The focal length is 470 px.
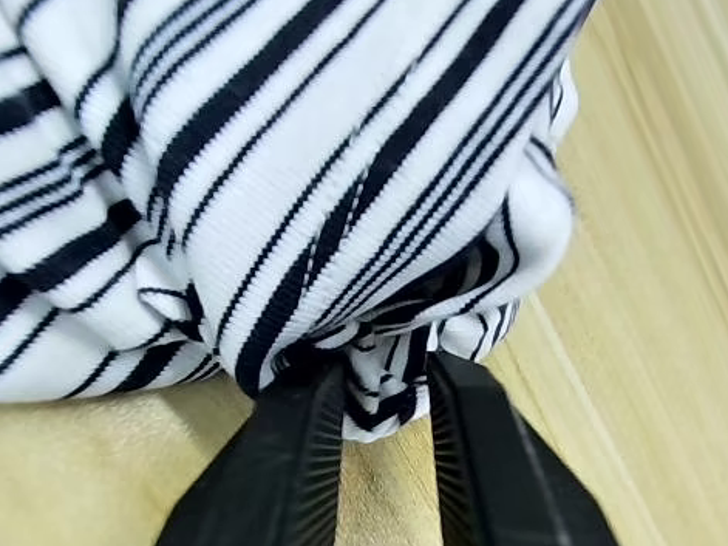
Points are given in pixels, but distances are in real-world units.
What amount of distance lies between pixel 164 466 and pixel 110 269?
0.04 meters

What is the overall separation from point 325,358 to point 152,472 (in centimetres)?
4.5

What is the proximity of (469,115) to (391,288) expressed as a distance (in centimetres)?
2.7

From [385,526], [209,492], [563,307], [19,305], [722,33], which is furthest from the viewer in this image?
[722,33]

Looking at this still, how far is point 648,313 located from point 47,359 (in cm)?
17.8

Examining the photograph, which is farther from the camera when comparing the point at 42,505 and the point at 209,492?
the point at 42,505

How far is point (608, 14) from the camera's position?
0.638 ft

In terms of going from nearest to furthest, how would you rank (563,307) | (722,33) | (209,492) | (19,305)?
(209,492) < (19,305) < (563,307) < (722,33)

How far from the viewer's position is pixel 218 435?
10.5 centimetres

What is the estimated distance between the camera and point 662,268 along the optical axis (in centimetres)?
17.4

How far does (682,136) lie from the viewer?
0.654ft

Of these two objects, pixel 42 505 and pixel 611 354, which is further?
pixel 611 354

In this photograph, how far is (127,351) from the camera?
92 mm

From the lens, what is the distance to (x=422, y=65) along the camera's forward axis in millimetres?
69

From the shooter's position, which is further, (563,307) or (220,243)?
(563,307)

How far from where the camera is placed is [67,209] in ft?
0.28

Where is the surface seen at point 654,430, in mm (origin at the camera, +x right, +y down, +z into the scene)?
(100, 54, 150)

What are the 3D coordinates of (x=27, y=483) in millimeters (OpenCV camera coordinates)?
(-64, 40, 89)

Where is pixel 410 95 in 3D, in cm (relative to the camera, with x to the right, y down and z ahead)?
(0.7, -2.4, 6.9)

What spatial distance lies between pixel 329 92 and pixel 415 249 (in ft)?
0.08

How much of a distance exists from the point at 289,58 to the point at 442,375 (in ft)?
0.17

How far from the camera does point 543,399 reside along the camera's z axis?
133mm

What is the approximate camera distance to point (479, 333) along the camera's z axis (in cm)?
11.0
